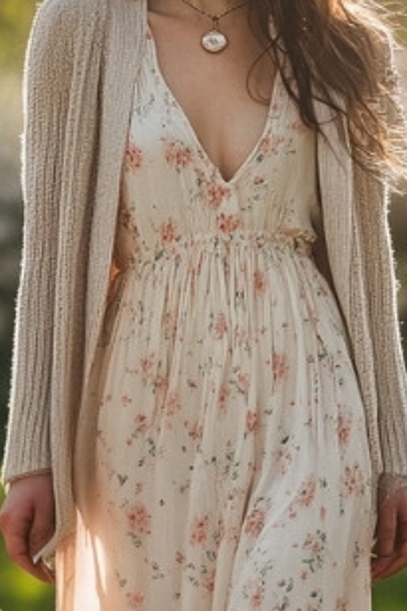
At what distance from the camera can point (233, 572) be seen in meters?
2.90

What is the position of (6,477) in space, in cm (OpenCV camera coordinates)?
(-32, 28, 310)

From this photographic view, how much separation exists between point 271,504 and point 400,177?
65 centimetres

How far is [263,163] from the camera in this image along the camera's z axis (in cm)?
307

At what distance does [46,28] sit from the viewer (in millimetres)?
3135

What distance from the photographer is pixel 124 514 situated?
10.0ft

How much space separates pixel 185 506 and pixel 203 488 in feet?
0.17

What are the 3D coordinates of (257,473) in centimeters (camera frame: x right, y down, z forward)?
(8, 26, 295)

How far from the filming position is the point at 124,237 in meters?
3.16

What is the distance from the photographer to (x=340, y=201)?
310 centimetres

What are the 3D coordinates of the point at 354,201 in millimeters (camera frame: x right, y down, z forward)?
(248, -171, 3176)

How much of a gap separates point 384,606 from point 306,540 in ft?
15.3

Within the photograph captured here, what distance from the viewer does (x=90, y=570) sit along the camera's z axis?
3246 millimetres

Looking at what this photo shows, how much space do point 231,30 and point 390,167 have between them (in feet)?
1.13

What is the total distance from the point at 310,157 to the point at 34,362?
1.82 feet

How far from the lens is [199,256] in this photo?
10.1ft

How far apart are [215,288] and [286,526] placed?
1.42ft

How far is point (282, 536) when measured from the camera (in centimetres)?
282
